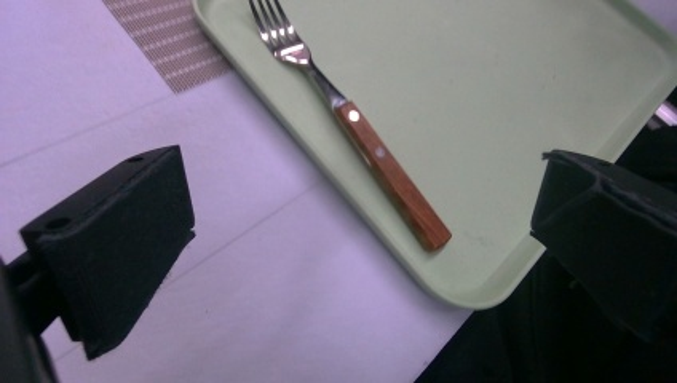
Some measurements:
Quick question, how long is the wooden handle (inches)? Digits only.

4.1

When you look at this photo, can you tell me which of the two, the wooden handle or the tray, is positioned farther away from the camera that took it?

tray

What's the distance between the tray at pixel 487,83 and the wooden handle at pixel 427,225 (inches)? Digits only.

5.5

